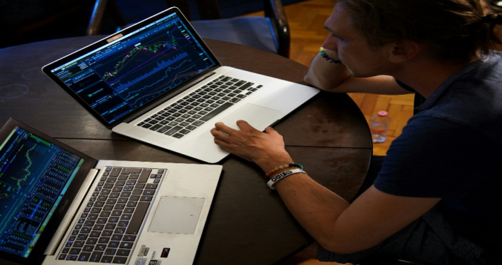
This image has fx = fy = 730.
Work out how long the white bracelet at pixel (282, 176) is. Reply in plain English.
Tip to tip, the white bracelet at pixel (282, 176) measures about 0.06 m.
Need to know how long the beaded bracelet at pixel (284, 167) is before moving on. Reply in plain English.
End to end, the beaded bracelet at pixel (284, 167) spans about 0.06 m.
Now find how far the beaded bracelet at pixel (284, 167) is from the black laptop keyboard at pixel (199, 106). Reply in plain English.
The straight-line distance between the black laptop keyboard at pixel (199, 106) and the beaded bracelet at pixel (284, 167) is 0.27 m.
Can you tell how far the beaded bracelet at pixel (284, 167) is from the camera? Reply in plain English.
Along the camera's viewing axis, the beaded bracelet at pixel (284, 167) is 1.20 m out.
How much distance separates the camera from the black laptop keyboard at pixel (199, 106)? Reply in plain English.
The black laptop keyboard at pixel (199, 106) has a depth from the camera of 1.40 m.
